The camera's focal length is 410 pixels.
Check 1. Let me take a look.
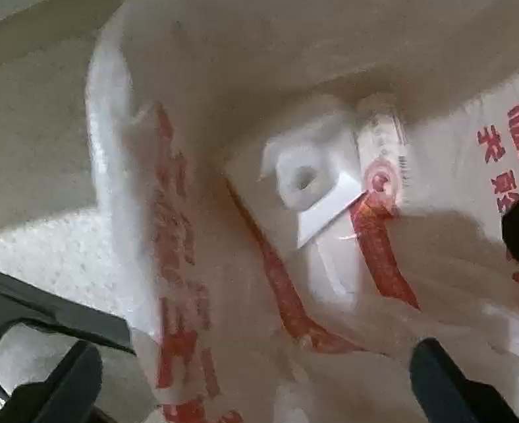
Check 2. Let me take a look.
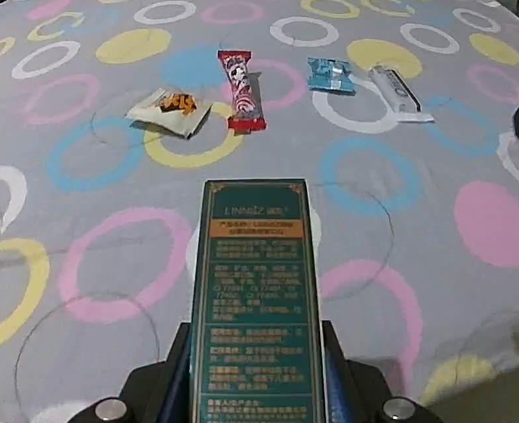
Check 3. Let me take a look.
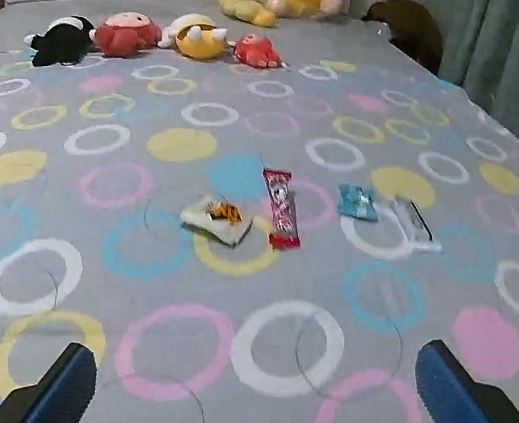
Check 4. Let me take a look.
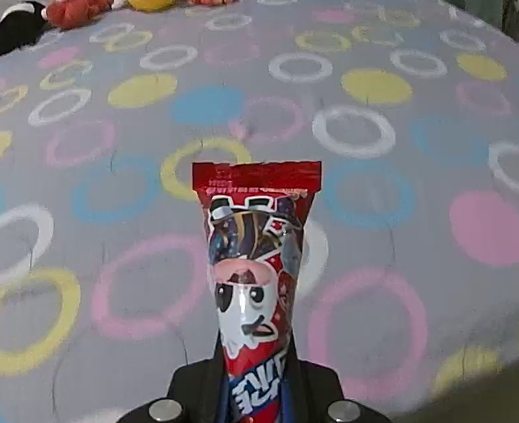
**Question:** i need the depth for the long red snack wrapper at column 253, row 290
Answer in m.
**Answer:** 0.098

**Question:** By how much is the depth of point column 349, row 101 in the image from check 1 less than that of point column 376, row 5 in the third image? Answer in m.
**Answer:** 1.426

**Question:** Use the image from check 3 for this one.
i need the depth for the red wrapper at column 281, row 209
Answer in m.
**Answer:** 0.485

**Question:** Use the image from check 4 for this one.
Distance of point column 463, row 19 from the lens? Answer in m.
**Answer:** 0.839

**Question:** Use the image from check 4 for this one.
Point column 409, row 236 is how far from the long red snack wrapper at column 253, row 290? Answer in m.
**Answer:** 0.292

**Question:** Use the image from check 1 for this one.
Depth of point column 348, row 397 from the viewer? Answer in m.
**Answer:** 0.187

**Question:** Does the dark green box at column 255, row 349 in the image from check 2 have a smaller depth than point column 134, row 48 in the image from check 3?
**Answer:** Yes.

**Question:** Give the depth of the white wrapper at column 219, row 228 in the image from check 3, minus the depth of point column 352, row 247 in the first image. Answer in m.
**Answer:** 0.134

